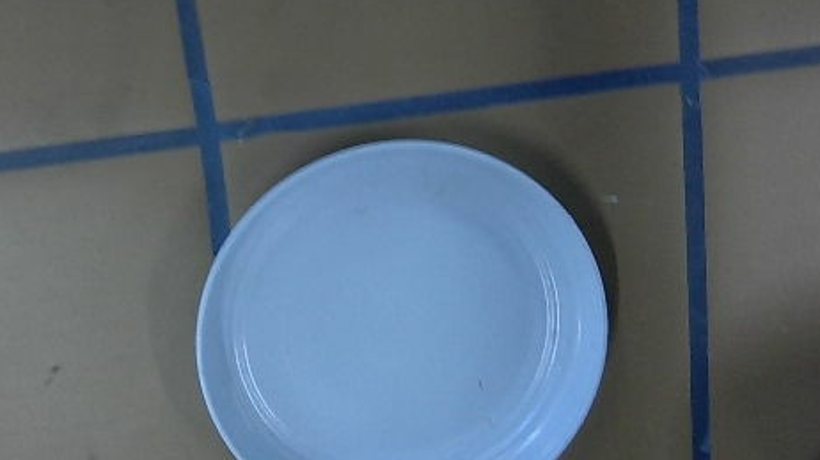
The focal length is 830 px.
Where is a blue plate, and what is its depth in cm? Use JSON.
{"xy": [403, 320], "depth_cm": 42.2}
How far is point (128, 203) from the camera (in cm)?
40.9
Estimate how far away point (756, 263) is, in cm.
42.4
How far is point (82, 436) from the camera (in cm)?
43.0
